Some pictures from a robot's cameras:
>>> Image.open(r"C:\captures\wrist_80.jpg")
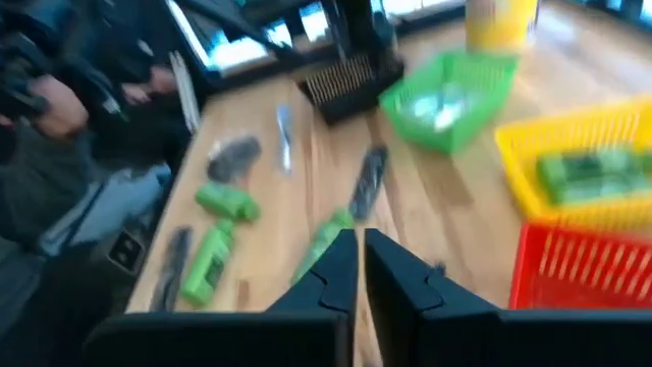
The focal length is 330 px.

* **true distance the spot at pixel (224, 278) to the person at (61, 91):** 21.8 inches.
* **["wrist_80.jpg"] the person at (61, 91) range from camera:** 24.7 inches.
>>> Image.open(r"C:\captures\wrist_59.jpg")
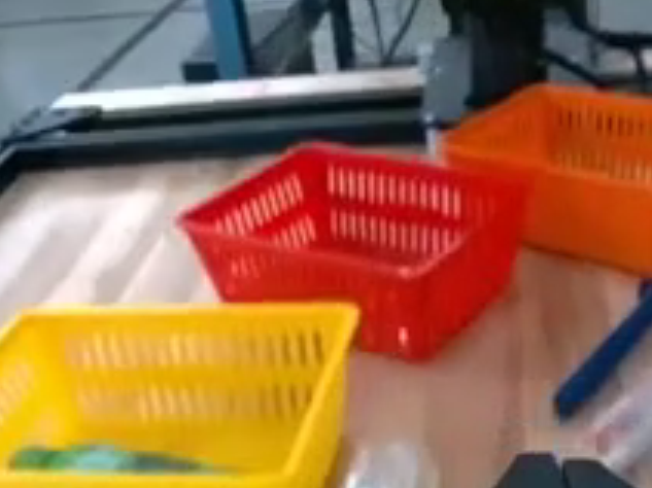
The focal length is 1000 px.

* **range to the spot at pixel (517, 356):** 18.0 inches.
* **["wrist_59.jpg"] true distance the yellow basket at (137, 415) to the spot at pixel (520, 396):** 6.6 inches.
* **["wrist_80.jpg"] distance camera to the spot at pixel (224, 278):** 14.3 inches.
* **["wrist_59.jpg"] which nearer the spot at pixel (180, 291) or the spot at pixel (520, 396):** The spot at pixel (520, 396).
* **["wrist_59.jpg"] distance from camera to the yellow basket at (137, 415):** 17.6 inches.
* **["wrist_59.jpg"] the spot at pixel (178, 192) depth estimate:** 27.8 inches.
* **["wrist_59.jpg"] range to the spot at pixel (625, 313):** 18.7 inches.
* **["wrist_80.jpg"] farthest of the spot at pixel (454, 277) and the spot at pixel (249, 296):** The spot at pixel (249, 296).
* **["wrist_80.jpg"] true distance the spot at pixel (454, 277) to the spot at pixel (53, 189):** 32.5 inches.
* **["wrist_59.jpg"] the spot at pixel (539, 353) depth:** 18.0 inches.
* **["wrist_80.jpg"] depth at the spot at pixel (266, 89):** 26.7 inches.
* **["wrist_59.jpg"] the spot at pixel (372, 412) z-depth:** 17.3 inches.
